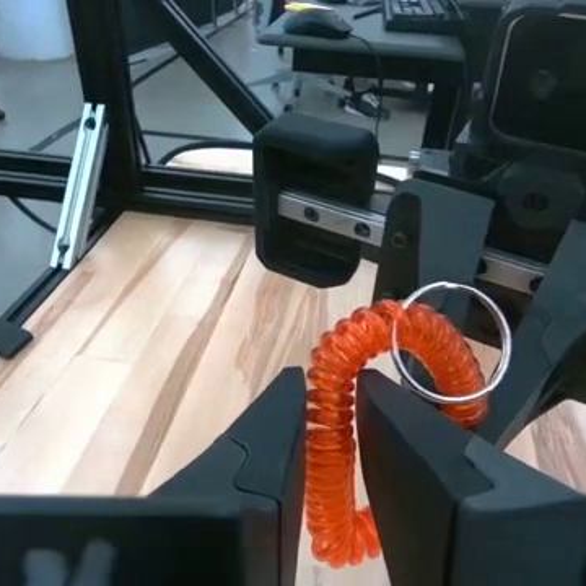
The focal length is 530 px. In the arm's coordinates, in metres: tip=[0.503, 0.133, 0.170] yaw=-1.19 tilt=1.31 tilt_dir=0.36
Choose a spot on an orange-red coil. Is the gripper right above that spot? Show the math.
Orange-red coil: at (341, 528)
Going straight down, the gripper lands at: (331, 387)
Error right in the image ≈ 0.003 m
Error up in the image ≈ -0.019 m
Image right, in the arm's axes = (cos(yaw), sin(yaw)) = (cos(-1.19), sin(-1.19)) = (0.372, -0.928)
Image up, in the arm's axes = (-sin(yaw), cos(yaw)) = (0.928, 0.372)
Move = error right × image right + error up × image up = 0.003 × (0.372, -0.928) + (-0.019) × (0.928, 0.372) = (-0.017, -0.010) m
New position = tip + move = (0.503, 0.133) + (-0.017, -0.010) = (0.486, 0.123) m
Distance to move = √((-0.017)² + (-0.010)²) = 0.01972 m
Lined up (within 0.02 m)? 0.01972 < 0.02, so yes
